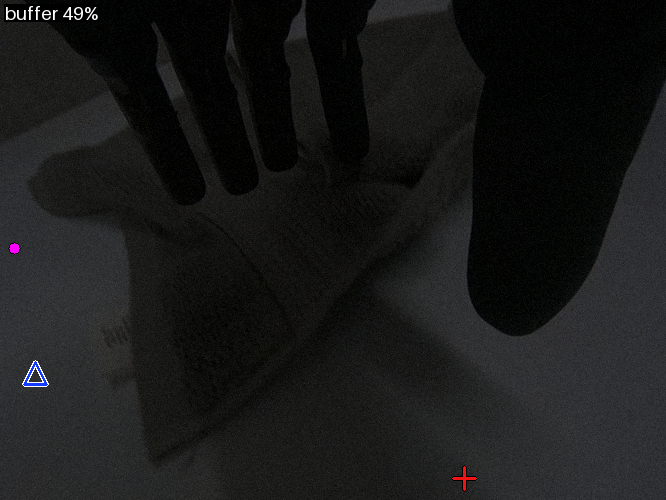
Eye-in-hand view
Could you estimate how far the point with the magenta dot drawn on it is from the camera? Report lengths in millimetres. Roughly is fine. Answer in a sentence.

It's roughly 377 mm from the lens.

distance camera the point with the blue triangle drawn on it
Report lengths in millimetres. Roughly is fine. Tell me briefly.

287 mm.

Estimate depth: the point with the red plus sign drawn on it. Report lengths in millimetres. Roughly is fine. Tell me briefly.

201 mm.

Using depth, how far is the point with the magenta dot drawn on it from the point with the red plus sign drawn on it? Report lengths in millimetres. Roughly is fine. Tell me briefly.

Somewhere around 401 mm.

